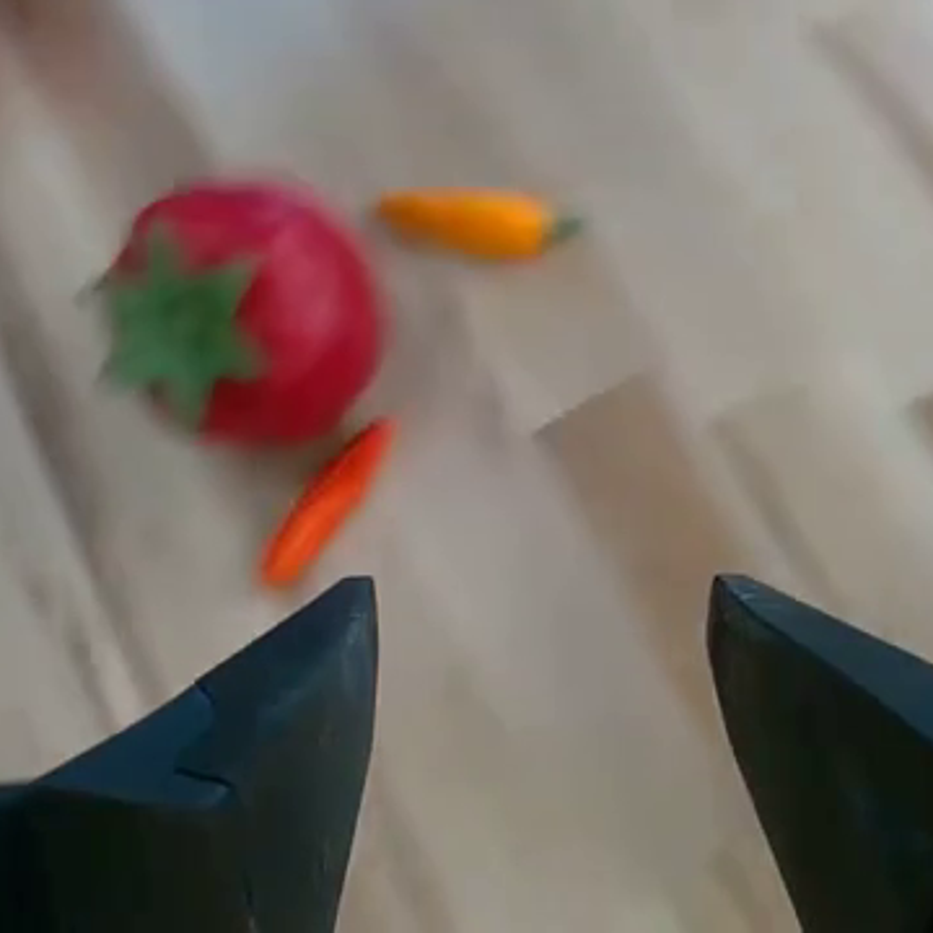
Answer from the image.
Query: Image-space vertical direction of the orange pepper @ (465,221) relative to the red-orange pepper @ (325,506): up or down?
Result: Up.
Query: Seen in the photo, is the orange pepper @ (465,221) positioned left or right of the red-orange pepper @ (325,506)?
Result: Right.
